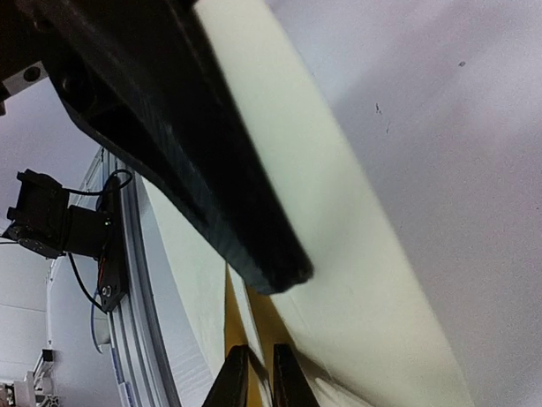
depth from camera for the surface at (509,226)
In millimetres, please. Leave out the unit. 113
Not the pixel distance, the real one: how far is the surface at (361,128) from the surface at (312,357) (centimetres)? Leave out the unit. 14.4
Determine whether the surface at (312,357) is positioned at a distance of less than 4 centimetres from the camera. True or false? False
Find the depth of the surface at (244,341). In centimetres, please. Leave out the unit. 8.4
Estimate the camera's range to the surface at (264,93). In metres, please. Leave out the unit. 0.035
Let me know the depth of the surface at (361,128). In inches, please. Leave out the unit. 7.2
